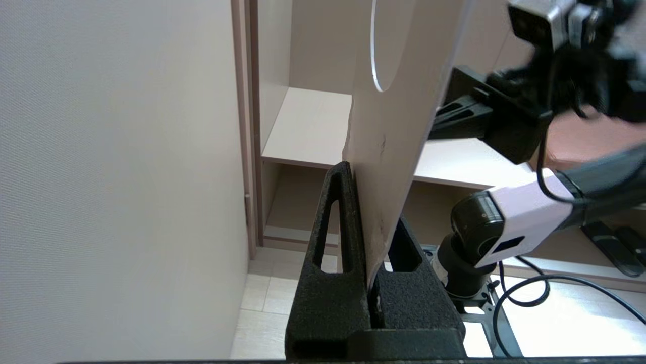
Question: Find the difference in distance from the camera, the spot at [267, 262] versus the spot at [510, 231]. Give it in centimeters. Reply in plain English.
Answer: My estimate is 77.7cm.

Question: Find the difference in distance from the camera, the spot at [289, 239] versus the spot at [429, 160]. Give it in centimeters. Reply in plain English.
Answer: My estimate is 19.0cm.

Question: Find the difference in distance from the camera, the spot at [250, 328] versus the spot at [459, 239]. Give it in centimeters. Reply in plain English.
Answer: My estimate is 53.7cm.

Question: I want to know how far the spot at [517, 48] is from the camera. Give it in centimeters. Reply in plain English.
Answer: The depth is 110.7cm.

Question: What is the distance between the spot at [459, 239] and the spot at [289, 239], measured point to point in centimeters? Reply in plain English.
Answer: 82.6cm or so.

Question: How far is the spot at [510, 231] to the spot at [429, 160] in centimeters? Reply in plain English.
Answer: Around 63.9cm.

